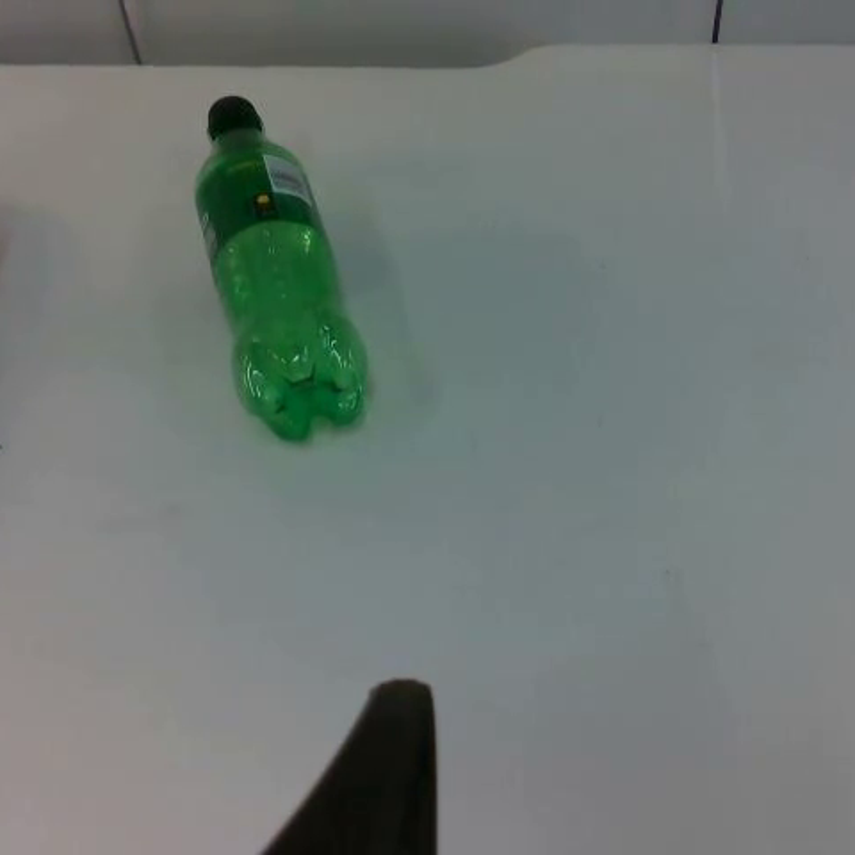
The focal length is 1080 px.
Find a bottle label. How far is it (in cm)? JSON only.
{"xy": [255, 187], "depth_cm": 52.8}
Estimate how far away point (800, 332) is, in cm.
54.9
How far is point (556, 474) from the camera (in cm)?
49.7
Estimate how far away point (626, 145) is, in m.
0.656
